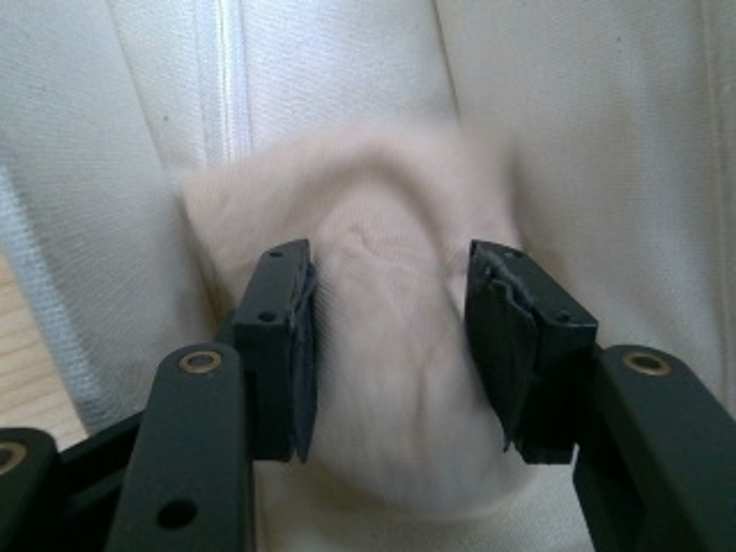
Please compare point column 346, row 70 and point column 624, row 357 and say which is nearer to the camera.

point column 624, row 357

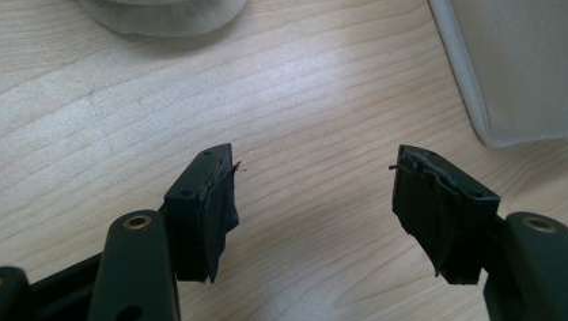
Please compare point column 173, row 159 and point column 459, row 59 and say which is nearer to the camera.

point column 173, row 159

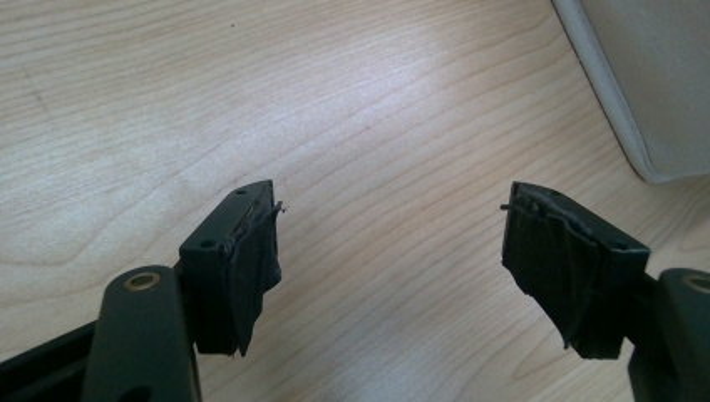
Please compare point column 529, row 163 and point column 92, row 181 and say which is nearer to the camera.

point column 92, row 181

